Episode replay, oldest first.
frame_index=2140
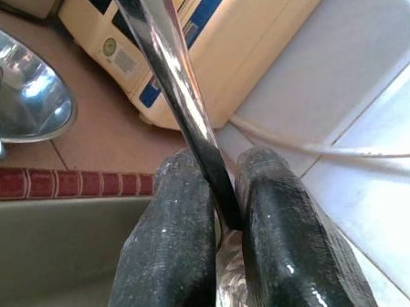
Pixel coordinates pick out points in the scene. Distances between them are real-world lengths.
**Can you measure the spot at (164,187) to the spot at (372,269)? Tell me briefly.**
About 38 cm, straight-line.

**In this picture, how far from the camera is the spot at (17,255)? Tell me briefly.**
Somewhere near 24 cm.

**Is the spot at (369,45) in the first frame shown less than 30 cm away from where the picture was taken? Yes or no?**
no

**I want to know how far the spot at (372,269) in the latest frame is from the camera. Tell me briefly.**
I'd say 39 cm.

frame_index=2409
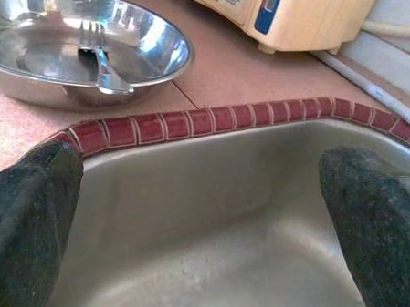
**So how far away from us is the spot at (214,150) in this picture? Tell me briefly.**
Estimated at 27 cm.

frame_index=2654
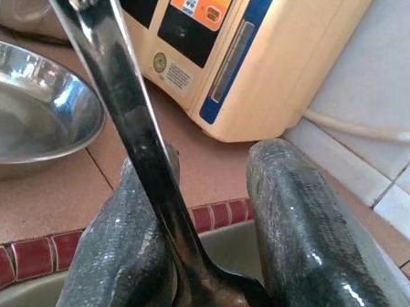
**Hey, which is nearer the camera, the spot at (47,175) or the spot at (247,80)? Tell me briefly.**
The spot at (47,175) is nearer the lens.

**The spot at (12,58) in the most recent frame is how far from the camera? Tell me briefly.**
Maybe 27 cm.

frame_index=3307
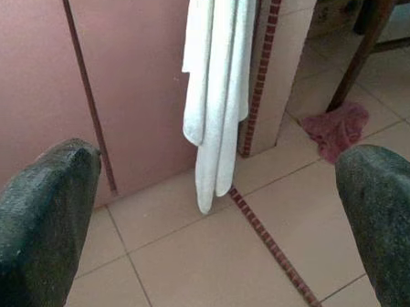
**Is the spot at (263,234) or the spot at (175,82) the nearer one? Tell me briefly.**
The spot at (175,82), by the look of it.

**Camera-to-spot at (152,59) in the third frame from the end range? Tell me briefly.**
Close to 27 cm.

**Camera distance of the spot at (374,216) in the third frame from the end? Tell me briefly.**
Close to 7 cm.

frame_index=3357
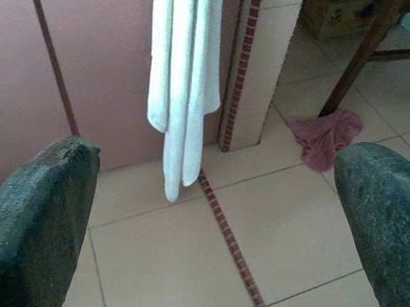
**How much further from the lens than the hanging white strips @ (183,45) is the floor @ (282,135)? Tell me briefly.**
Estimated 54 cm.

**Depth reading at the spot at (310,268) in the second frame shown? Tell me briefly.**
I'd estimate 36 cm.

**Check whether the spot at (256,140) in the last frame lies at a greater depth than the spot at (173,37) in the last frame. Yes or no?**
yes

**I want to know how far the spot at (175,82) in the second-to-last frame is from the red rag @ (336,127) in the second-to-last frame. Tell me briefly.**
That's roughly 62 cm.

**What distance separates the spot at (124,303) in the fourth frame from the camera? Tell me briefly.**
About 79 cm from the camera.

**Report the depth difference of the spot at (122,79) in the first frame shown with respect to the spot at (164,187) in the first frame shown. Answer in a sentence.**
The spot at (122,79) in the first frame shown sits 29 cm further back.

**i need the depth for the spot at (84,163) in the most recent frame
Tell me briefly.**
Looks like 9 cm.

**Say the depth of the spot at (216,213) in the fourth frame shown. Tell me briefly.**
Maybe 93 cm.

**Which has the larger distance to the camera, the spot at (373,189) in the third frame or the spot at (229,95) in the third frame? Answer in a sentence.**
It would be the spot at (373,189) in the third frame.

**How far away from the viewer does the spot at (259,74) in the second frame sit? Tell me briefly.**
Looks like 33 cm.

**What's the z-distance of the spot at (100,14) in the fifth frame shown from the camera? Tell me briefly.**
It's 58 cm away.

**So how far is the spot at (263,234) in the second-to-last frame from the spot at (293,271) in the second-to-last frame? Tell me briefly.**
Looks like 11 cm.

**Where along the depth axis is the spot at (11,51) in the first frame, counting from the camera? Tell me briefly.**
27 cm from the camera.

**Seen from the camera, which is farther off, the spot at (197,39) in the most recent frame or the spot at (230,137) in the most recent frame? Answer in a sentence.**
The spot at (230,137) in the most recent frame is deeper.

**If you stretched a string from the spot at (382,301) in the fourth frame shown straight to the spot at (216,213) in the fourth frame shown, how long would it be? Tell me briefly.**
Around 86 cm.

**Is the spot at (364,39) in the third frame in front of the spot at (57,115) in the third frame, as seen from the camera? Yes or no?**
no

